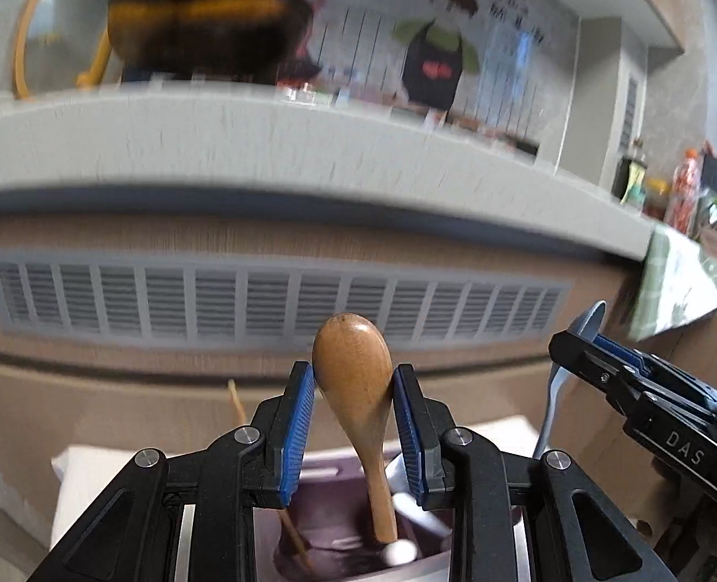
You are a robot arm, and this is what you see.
Input: distance the point at (405, 221) and the wooden spoon at (357, 401)
[inches] A rough figure will do. Answer in JSON.
Output: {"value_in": 6}
Input: Give me the depth of the grey countertop at (242, 145). [inches] A rough figure will do. Answer in JSON.
Output: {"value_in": 6}
Input: From the camera, how far is the wooden spoon at (357, 401), in inches? A rough figure will do. Answer in JSON.
Output: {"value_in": 5}
Input: depth from camera for the point at (405, 221)
[inches] A rough figure will do. Answer in JSON.
Output: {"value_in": 10}
Input: How far does the point at (469, 320) sit from the vent grille at (274, 303), in inches? A rough figure will do. Answer in JSON.
Output: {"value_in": 7}
Input: Check the photo: how much farther is the vent grille at (274, 303) than the purple utensil holder at (350, 567), in inches? A rough figure will do. Answer in JSON.
Output: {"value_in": 3}
